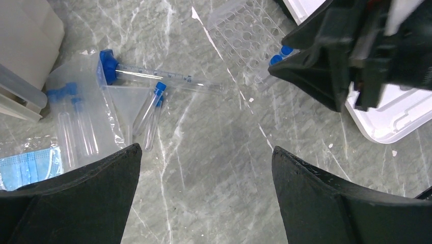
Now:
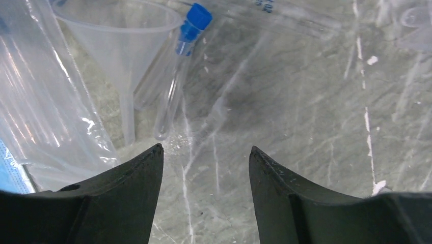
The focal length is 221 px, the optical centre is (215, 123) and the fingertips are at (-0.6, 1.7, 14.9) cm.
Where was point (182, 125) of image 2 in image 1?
[158, 144]
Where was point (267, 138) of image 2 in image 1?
[207, 147]
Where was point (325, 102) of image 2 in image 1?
[234, 123]
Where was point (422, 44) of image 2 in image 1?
[271, 90]
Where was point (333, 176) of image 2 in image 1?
[256, 169]
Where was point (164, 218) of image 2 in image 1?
[149, 215]
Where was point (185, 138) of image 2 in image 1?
[160, 152]
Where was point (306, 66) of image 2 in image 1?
[218, 106]
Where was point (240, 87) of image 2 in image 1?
[187, 120]
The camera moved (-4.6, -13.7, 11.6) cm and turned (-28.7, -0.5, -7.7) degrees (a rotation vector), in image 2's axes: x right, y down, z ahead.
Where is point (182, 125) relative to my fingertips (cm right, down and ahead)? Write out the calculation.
Match in image 1: (158, 144)
Lens distortion: small
Without the rotation = (158, 144) rotated by (28.7, 0.5, 7.7) degrees = (160, 19)
Parallax in y = 19 - 125 = -106 px
Pixels from centre = 19 - 123 = -104 px
Depth = (focal length · move down - pixels from centre · move ahead) / parallax = (221 · (-13.7) - (-104) · 11.6) / (-106) = (-3027.7 - (-1206.4)) / (-106) = -1821.3 / (-106) = 17.2 cm
Right of the camera = (x - centre x) · depth / focal length = (182 - 215) · 17.2 / 221 = -2.6 cm
Down from the camera = (y - centre y) · depth / focal length = (125 - 123) · 17.2 / 221 = 0.2 cm
From the fingertips = (right, down, depth) - fingertips = (-2.6, 0.2, 17.2) - (-0.6, 1.7, 14.9) = (-2.0, -1.5, 2.3) cm
If I closed now, would that point be between the fingertips? no
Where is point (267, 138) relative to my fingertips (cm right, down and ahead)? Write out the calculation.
Match in image 1: (207, 147)
Lens distortion: small
Without the rotation = (207, 147) rotated by (28.7, 0.5, 7.7) degrees = (213, 31)
Parallax in y = 31 - 138 = -107 px
Pixels from centre = 31 - 123 = -92 px
Depth = (focal length · move down - pixels from centre · move ahead) / parallax = (221 · (-13.7) - (-92) · 11.6) / (-107) = (-3027.7 - (-1067.2)) / (-107) = -1960.5 / (-107) = 18.3 cm
Right of the camera = (x - centre x) · depth / focal length = (267 - 215) · 18.3 / 221 = 4.3 cm
Down from the camera = (y - centre y) · depth / focal length = (138 - 123) · 18.3 / 221 = 1.2 cm
From the fingertips = (right, down, depth) - fingertips = (4.3, 1.2, 18.3) - (-0.6, 1.7, 14.9) = (4.9, -0.5, 3.4) cm
If I closed now, would that point be between the fingertips? no
